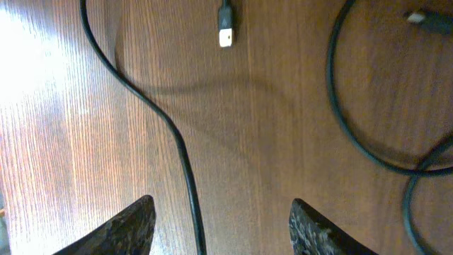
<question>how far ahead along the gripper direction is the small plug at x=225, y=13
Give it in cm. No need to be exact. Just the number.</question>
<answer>15</answer>
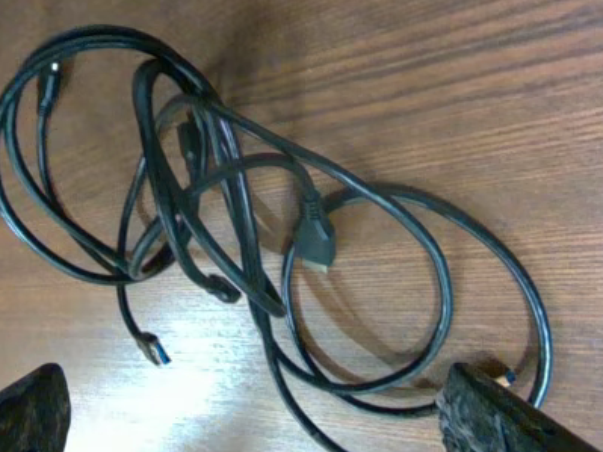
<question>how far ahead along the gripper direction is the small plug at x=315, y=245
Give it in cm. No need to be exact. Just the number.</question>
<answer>16</answer>
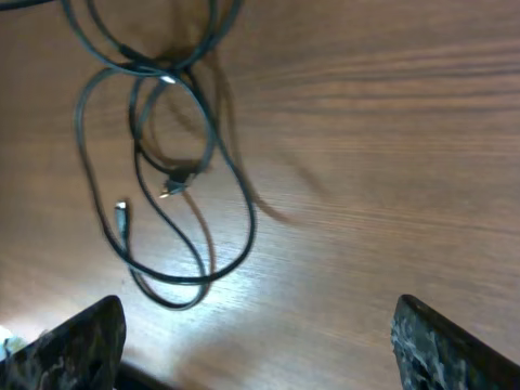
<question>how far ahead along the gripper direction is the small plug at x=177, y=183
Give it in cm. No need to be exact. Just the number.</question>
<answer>25</answer>
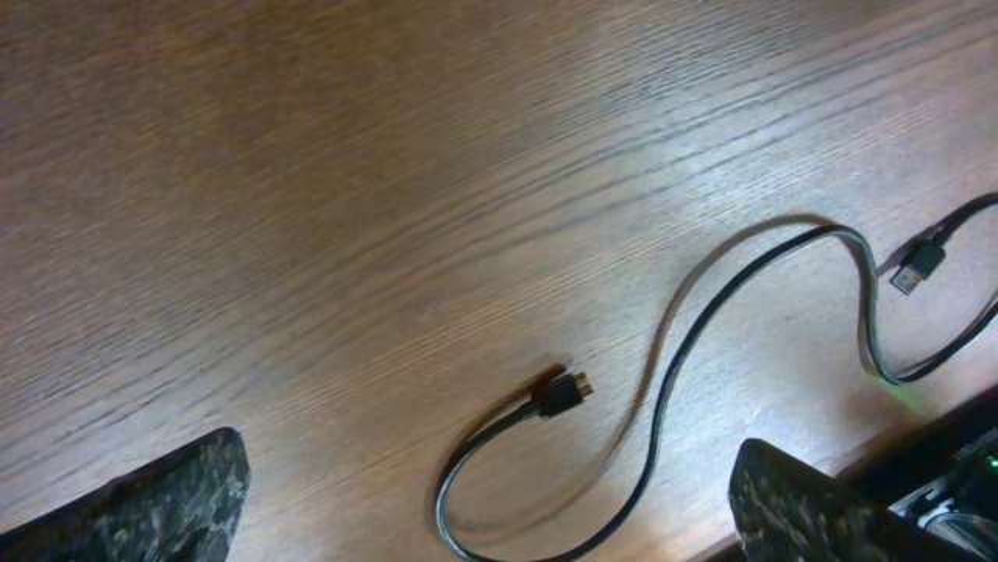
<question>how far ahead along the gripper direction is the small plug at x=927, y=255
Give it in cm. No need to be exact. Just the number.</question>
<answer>19</answer>
